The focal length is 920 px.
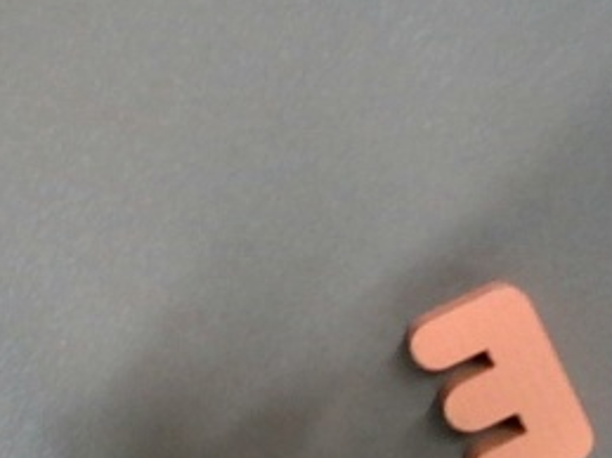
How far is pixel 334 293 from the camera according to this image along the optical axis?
0.155 meters

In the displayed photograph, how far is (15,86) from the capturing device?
0.498 ft

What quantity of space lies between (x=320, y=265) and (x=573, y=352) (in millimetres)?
45

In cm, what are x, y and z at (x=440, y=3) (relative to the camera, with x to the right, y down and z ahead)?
(2.2, -3.7, 15.1)

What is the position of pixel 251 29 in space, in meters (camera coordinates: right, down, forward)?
(-0.009, -0.033, 0.151)

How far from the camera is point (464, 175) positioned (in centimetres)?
15.3

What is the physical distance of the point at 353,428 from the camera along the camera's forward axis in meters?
0.157

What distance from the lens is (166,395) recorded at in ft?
0.512

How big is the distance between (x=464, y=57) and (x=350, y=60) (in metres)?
0.019

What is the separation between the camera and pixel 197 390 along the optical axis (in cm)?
15.6

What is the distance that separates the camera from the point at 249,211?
0.153 meters

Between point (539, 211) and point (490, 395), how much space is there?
32mm

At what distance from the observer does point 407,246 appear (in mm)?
154
